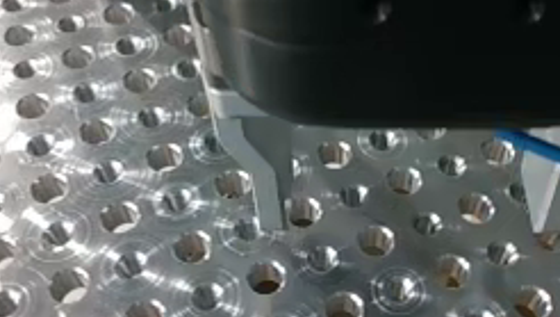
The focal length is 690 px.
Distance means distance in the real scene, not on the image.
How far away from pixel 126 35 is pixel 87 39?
11 mm

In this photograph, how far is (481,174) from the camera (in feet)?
0.593

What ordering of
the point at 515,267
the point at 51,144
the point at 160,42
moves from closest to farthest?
1. the point at 515,267
2. the point at 51,144
3. the point at 160,42

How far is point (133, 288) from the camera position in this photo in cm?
16.6

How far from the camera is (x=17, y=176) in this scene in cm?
18.6

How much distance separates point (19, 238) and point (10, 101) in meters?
0.044

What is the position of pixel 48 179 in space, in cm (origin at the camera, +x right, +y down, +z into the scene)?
(-5.8, 0.5, 18.6)

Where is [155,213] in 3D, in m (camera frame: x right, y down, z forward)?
(-0.031, 0.014, 0.178)

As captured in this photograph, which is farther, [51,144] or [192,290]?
[51,144]

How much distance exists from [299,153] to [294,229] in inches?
0.92

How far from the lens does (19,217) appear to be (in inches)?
7.03

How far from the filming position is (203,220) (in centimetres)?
17.6

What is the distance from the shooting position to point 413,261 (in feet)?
0.546

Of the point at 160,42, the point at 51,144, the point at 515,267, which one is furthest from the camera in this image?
the point at 160,42

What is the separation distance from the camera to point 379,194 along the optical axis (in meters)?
0.178

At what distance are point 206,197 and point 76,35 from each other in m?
0.071

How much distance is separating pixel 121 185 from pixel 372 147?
0.216 feet

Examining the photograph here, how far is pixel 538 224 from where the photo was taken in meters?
0.163

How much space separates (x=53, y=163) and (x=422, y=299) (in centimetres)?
10.1

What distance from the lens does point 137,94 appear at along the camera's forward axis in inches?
7.89

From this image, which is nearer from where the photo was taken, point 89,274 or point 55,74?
point 89,274

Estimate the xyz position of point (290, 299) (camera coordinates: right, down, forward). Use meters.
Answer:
(0.002, 0.033, 0.162)
